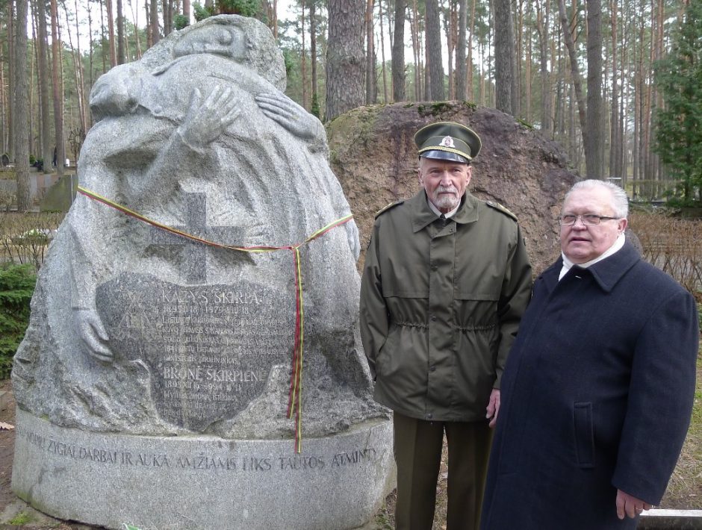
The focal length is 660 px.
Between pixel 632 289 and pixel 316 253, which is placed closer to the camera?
pixel 632 289

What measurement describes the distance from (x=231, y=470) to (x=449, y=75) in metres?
27.3

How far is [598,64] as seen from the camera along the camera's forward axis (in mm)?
11727

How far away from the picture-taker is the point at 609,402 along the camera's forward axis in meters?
1.96

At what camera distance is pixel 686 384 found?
1871 millimetres

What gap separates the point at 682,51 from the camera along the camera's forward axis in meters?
18.9

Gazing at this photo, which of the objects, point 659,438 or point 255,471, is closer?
point 659,438

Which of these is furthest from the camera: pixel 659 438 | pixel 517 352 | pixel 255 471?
pixel 255 471

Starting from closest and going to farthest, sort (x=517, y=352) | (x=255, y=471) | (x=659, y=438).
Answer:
(x=659, y=438) → (x=517, y=352) → (x=255, y=471)

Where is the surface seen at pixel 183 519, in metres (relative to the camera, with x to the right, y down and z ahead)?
(-0.84, 1.27, 3.32)

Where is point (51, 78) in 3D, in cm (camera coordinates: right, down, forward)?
(-1264, -791, 2809)

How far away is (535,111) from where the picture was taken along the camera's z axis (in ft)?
136

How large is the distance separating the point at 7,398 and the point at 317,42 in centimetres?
3034

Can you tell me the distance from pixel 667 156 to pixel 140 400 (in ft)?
60.7

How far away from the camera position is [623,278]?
201cm

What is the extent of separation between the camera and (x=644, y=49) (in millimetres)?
33406

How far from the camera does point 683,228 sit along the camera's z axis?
920cm

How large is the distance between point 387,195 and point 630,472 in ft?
15.7

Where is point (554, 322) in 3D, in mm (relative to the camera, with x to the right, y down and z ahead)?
(642, 183, 2098)

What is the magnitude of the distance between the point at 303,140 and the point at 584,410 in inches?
88.1

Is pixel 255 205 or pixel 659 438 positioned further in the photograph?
pixel 255 205

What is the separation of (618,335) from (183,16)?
6.98 m

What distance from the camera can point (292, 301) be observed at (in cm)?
335
